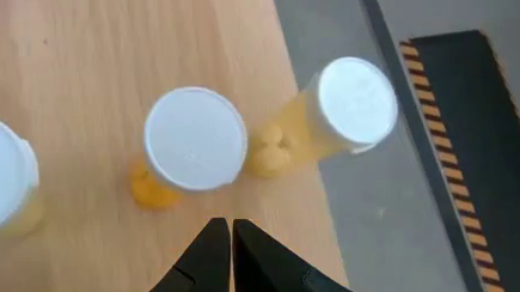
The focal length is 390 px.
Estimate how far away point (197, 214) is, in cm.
15.6
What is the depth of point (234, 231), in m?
0.097
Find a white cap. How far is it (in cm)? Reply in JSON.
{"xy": [196, 138], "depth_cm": 9.7}
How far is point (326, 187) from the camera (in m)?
1.281
